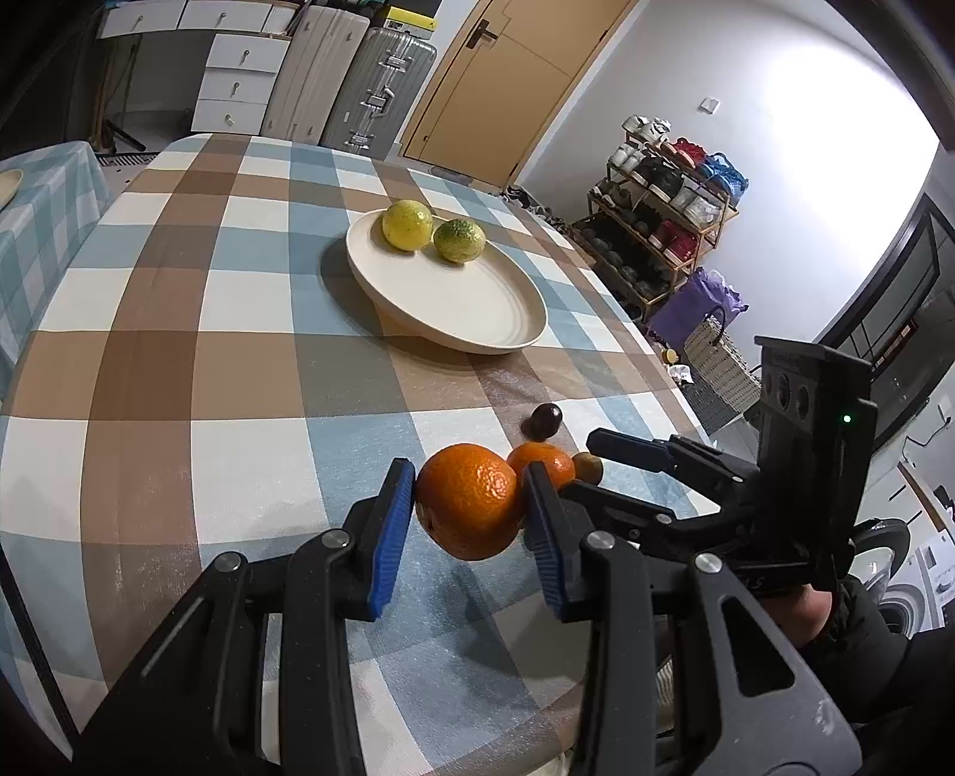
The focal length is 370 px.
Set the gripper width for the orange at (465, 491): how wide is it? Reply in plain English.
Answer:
Just about 3.3 cm.
